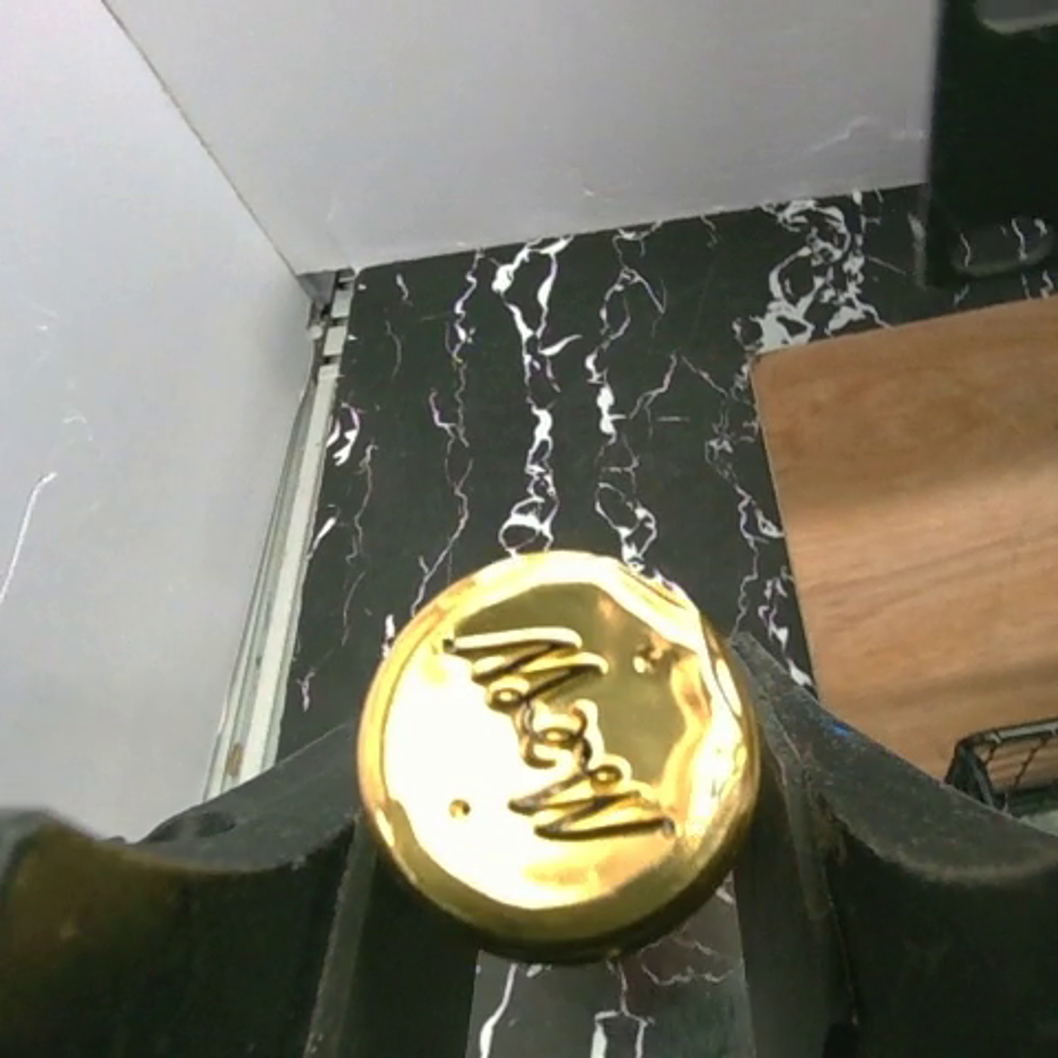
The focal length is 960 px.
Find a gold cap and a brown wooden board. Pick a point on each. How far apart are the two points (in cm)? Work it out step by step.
Gold cap: pixel (560, 737), depth: about 8.6 cm
Brown wooden board: pixel (1028, 589), depth: about 38.1 cm
Gap in the image plane: about 16.8 cm
Depth gap = 38.1 - 8.6 = 29.5 cm
Total distance = sqrt(gap in the image plane^2 + depth gap^2) = sqrt(16.8^2 + 29.5^2) = 33.9 cm
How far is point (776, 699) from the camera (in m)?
0.110
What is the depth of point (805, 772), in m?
0.089
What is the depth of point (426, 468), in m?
0.484
